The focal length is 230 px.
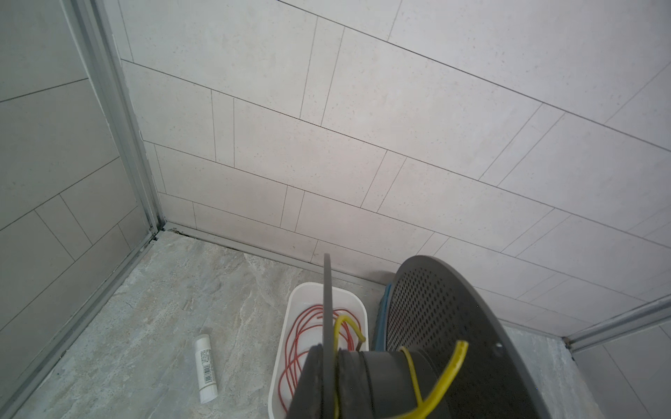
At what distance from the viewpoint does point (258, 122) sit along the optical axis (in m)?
0.409

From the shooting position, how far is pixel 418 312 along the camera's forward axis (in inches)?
5.76

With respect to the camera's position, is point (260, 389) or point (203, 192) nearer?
point (260, 389)

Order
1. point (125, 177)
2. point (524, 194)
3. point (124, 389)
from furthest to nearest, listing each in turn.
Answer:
point (125, 177)
point (524, 194)
point (124, 389)

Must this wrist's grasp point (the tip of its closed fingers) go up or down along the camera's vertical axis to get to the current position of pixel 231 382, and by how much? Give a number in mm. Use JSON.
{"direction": "down", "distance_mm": 205}

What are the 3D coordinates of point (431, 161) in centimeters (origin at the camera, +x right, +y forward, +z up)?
(18.8, 41.1, 10.2)

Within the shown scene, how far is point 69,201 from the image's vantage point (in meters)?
0.387

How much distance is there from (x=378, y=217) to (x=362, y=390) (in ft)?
1.504

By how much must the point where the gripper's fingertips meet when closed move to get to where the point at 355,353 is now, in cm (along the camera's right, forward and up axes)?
(1.9, 3.8, -1.8)

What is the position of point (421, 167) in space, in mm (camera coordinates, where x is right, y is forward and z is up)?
(177, 422, 93)

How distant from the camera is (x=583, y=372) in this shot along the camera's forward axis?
2.117 ft

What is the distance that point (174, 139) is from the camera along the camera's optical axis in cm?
45.3

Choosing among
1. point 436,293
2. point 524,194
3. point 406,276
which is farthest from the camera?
point 524,194

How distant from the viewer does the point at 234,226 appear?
0.585 m

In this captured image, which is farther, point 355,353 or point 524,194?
point 524,194

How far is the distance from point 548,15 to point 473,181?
8.52 inches

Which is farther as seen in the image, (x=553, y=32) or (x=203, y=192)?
(x=203, y=192)

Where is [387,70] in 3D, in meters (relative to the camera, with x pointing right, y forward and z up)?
(0.091, 0.333, 0.204)

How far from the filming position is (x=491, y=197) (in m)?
0.439

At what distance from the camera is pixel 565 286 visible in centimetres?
55.9

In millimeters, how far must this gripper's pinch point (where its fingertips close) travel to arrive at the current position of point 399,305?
96

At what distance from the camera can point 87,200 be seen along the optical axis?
1.366 feet

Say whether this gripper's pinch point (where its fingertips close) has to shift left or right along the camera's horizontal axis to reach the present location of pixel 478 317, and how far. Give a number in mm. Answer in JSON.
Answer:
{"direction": "right", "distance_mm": 67}

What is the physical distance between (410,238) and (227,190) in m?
0.424

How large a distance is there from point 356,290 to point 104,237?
554 mm

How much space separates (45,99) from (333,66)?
1.310ft

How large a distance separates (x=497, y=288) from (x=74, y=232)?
0.917 m
